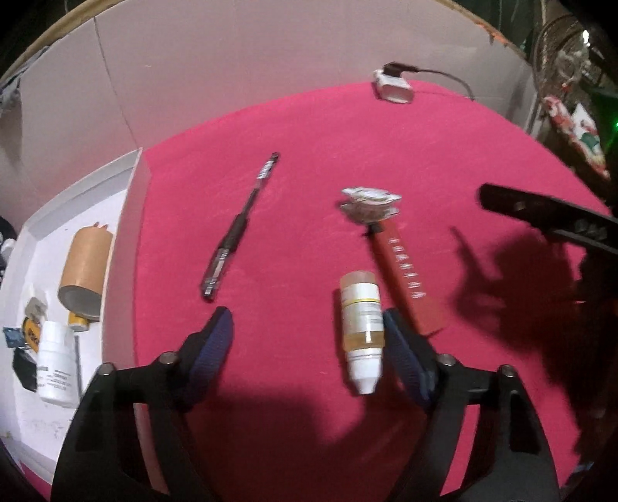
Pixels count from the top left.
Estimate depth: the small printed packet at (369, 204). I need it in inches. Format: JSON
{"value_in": 6.0}
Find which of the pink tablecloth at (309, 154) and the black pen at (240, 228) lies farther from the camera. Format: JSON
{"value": "pink tablecloth"}
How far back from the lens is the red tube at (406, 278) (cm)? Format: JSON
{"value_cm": 12.4}
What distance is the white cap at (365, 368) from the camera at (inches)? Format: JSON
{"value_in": 3.6}
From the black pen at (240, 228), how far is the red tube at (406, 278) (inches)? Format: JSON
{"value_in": 4.4}
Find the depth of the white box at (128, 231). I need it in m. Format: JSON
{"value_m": 0.147}
